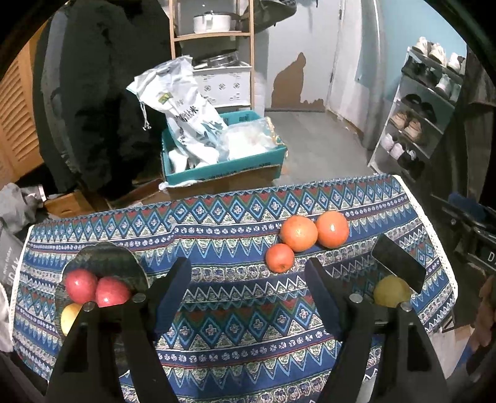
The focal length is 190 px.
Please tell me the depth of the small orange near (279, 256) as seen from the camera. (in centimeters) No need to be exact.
28 cm
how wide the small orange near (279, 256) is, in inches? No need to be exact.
2 in
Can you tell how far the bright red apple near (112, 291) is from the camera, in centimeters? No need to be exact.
21 cm
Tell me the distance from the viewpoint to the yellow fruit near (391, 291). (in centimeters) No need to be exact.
22 cm
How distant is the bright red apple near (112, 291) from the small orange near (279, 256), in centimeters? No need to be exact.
26 cm
